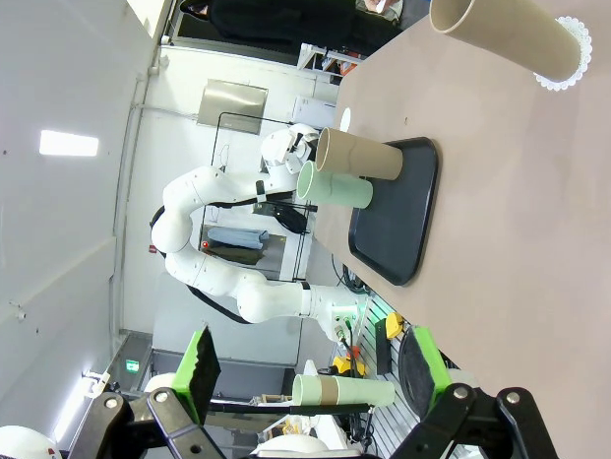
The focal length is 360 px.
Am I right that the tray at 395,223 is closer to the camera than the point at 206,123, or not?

Yes

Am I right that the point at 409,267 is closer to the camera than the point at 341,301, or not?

Yes

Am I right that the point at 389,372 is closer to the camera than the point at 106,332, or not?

Yes

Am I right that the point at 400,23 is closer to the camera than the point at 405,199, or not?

No

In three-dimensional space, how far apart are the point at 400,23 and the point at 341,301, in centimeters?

269.1

